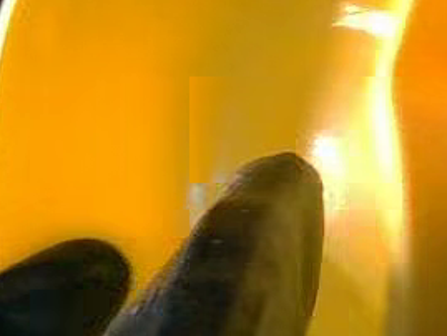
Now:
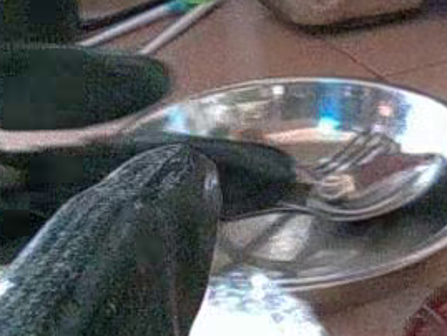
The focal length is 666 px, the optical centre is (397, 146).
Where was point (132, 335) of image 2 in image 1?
on the gripper
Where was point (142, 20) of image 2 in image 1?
hidden
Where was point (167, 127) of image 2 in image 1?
hidden
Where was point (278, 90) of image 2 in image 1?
hidden
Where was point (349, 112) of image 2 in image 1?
hidden
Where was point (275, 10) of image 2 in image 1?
hidden
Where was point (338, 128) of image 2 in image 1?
hidden
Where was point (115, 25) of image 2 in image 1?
hidden
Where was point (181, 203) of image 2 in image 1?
on the gripper
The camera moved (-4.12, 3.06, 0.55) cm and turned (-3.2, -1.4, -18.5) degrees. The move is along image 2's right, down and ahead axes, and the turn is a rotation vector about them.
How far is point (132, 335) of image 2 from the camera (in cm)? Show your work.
Match in image 1: it moves with the camera, so can't triangulate
Depth by eye ~ 6.8 cm
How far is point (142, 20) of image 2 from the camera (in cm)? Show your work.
Match in image 1: hidden, so can't triangulate
Depth by eye ~ 49.1 cm
